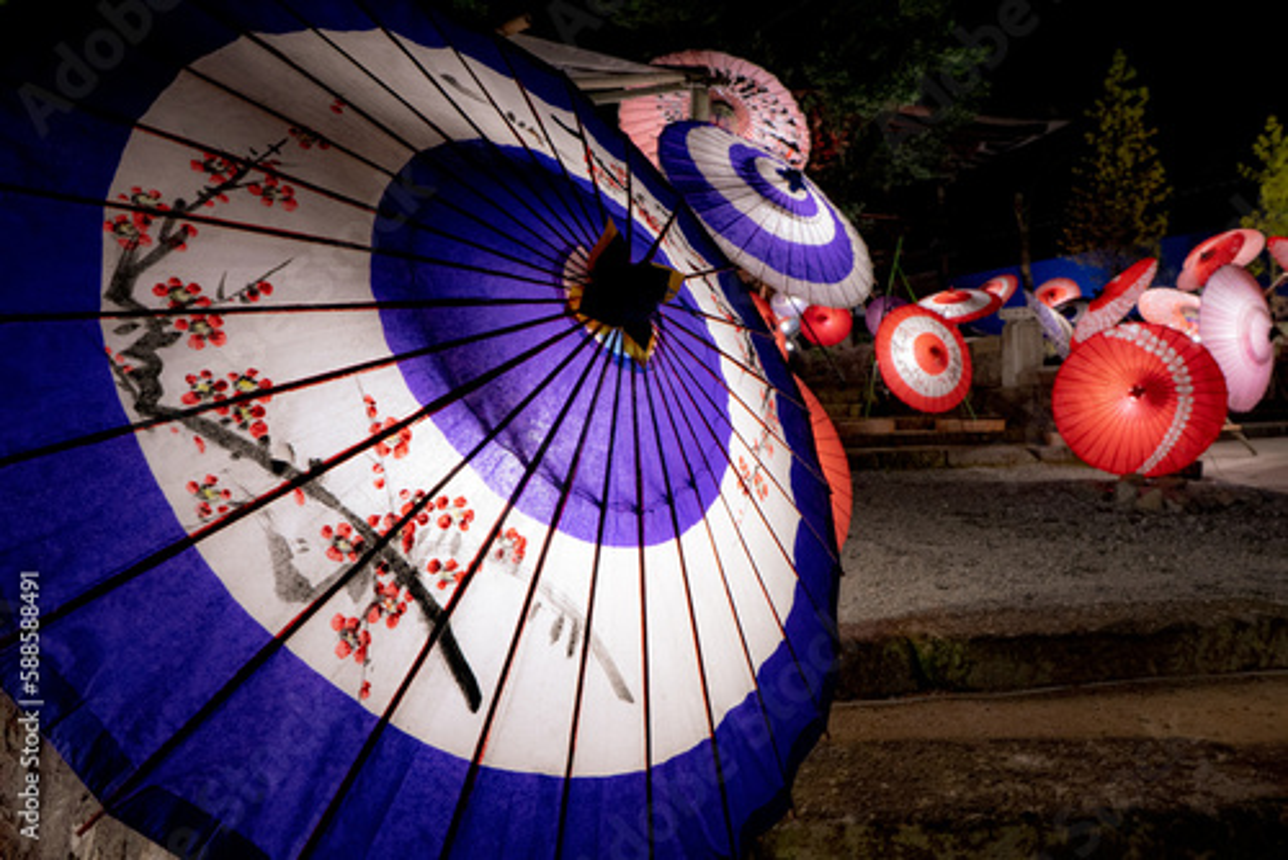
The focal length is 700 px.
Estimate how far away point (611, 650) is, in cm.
153.8
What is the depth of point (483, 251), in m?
1.54
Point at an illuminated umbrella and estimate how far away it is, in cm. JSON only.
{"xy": [768, 217], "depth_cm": 337.3}
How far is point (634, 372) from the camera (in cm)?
167.0
